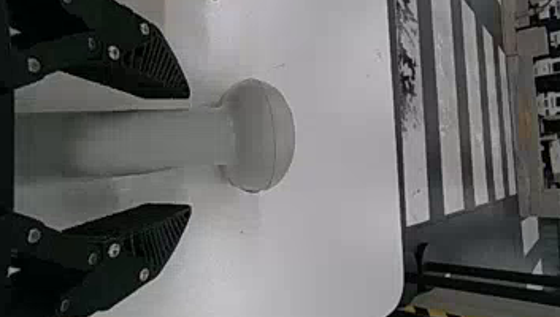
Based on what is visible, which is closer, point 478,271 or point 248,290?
point 248,290

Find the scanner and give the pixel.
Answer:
[257, 133]

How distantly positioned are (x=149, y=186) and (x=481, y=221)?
4.04m

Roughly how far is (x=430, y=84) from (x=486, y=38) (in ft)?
7.87

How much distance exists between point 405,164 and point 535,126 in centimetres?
565.5

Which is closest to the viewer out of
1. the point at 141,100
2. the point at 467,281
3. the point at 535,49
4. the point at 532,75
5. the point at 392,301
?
the point at 141,100

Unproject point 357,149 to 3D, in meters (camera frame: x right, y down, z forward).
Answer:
(0.088, -0.010, 0.383)

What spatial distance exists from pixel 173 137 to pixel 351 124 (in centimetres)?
24.3

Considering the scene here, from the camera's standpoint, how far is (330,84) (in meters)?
0.35

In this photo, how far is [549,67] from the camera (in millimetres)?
6992

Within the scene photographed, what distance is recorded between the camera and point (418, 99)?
244.9 centimetres

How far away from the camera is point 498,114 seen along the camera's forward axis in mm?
4522

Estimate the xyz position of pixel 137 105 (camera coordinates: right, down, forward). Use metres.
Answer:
(-0.084, -0.032, 0.209)

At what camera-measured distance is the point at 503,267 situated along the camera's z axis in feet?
13.57

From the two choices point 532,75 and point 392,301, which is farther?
point 532,75

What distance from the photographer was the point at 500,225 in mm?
4131

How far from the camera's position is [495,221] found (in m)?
4.01

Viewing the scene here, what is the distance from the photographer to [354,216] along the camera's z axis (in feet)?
1.21
